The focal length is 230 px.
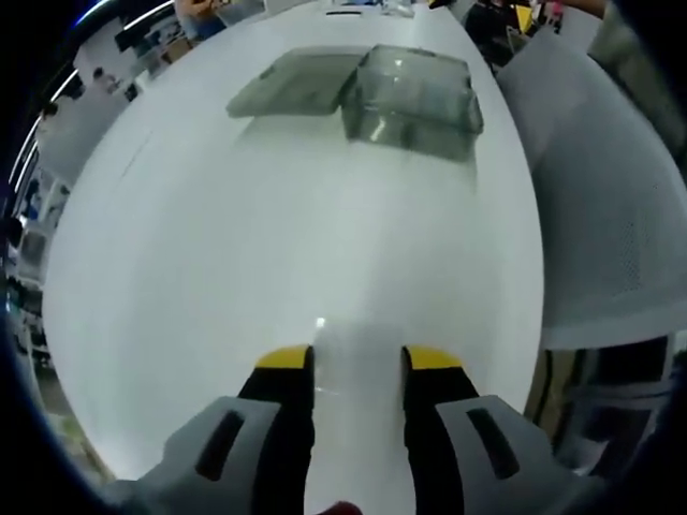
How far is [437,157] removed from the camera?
0.599ft

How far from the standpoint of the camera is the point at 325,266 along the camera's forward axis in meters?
0.15

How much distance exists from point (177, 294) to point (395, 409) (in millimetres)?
191

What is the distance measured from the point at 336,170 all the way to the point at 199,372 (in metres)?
0.20

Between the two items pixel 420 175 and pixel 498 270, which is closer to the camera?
pixel 498 270

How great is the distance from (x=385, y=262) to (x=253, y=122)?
0.21m

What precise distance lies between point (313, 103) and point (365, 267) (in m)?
0.15

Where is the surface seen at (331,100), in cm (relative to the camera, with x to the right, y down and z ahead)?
(-2.0, -13.2, 17.0)

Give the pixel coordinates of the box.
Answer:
(417, 94)

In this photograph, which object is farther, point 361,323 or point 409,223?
point 409,223

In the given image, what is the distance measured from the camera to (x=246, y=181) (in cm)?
18.3

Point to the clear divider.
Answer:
(360, 408)

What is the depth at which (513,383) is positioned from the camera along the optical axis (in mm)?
116

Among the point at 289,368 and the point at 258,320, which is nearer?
the point at 289,368

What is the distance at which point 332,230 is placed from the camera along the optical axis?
162 mm

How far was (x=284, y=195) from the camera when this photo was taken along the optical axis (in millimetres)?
175

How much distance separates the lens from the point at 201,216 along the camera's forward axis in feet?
0.57

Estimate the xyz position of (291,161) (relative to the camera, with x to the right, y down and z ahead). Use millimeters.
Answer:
(-56, -78, 188)

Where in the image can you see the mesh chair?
(601, 193)

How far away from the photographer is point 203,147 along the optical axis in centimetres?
20.8
